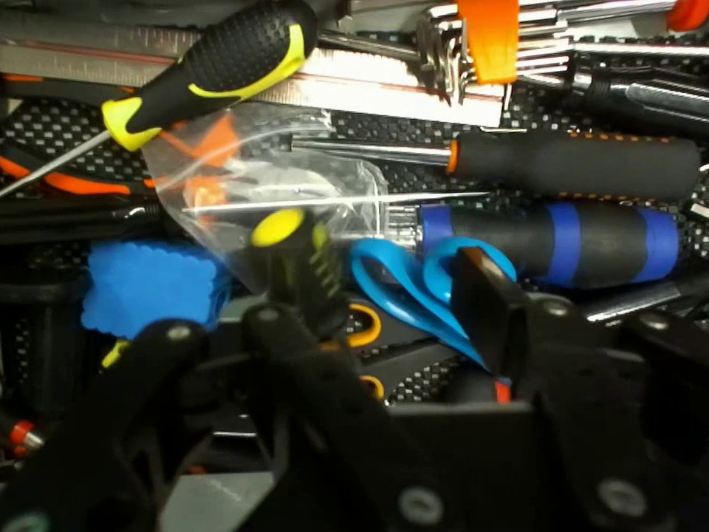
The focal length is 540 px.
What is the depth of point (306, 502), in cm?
7.7
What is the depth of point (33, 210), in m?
0.28
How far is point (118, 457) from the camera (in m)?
0.08
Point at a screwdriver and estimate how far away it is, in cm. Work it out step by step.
Location: (554, 163)
Opposite edges: (323, 151), (697, 170)
Span in pixels = √((697 − 323)² + (170 − 151)²) = 374 px
Physical span ≈ 17.9 cm
Depth = focal length × physical span ÷ span in pixels = 540 × 17.9 ÷ 374 = 25.8 cm
